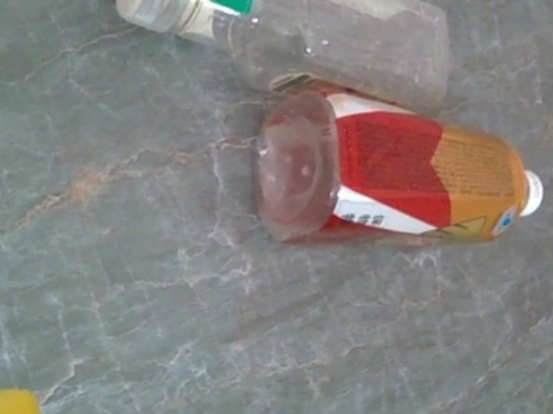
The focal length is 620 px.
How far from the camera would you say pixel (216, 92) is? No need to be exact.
30 cm, roughly.
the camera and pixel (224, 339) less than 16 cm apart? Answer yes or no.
no
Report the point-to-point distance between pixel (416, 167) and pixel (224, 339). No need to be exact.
About 12 cm.
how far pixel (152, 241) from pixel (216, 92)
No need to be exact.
~8 cm
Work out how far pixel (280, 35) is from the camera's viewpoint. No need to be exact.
I'd estimate 27 cm.
